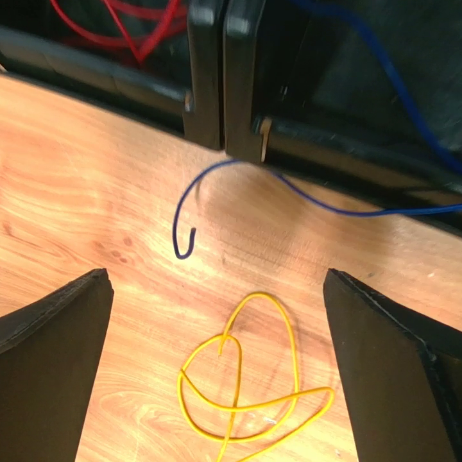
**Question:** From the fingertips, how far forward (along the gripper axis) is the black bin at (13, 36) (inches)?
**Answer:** 3.0

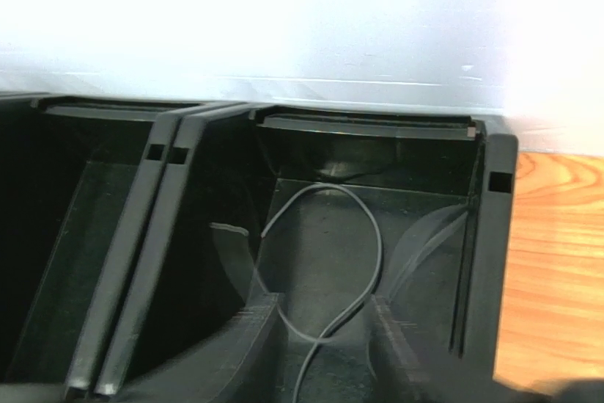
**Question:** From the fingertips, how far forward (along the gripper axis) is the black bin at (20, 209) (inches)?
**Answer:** 3.5

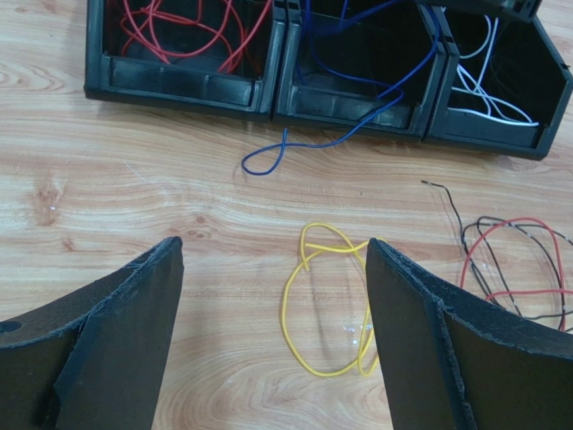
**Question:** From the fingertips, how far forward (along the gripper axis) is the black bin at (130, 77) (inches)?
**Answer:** 5.9

